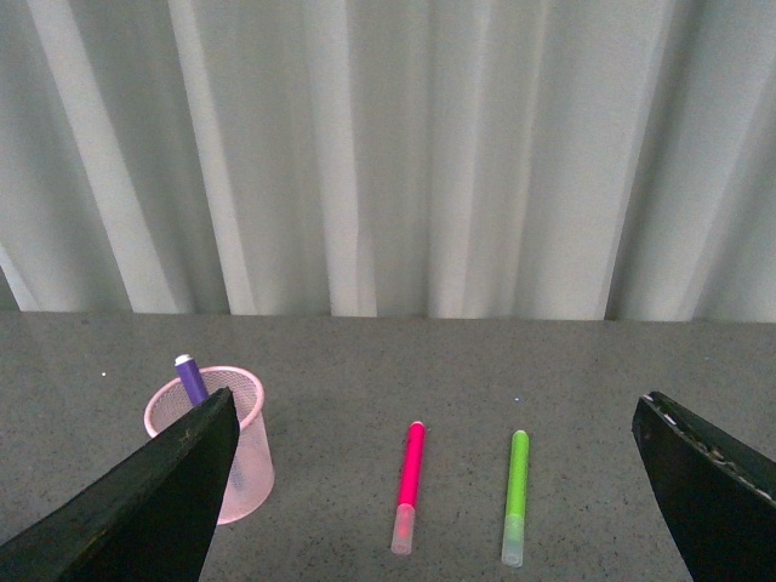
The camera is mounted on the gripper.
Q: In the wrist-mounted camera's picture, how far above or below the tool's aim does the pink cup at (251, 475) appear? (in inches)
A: down by 9.3
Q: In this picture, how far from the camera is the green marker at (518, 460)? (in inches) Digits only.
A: 16.8
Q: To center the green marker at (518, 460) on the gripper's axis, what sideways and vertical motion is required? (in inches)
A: right by 4.2, then down by 10.6
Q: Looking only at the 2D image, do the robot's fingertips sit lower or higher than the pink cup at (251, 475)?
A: higher
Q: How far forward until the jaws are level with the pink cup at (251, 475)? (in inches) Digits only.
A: 6.9
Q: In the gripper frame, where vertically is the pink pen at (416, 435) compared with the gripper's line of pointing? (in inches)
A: down by 10.5
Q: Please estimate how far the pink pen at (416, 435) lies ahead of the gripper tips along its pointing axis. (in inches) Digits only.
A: 9.8
